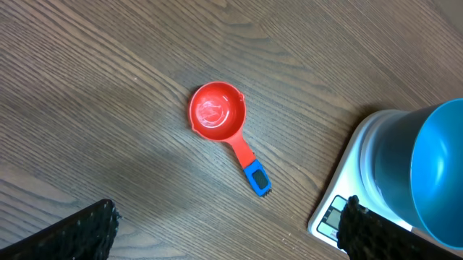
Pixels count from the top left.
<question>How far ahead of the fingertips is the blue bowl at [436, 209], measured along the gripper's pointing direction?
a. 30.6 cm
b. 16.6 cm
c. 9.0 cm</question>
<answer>b</answer>
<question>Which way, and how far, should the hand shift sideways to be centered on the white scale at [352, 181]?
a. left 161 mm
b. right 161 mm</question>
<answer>b</answer>
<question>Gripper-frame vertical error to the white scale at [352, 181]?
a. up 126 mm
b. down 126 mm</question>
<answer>b</answer>
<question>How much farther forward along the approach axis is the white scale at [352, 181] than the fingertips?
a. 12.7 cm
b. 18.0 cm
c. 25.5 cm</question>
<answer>b</answer>
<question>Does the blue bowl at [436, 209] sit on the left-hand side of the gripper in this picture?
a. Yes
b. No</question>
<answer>b</answer>
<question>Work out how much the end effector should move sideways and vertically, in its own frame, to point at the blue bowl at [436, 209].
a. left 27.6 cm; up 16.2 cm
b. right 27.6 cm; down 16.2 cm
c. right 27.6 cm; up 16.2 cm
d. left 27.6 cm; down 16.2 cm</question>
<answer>b</answer>
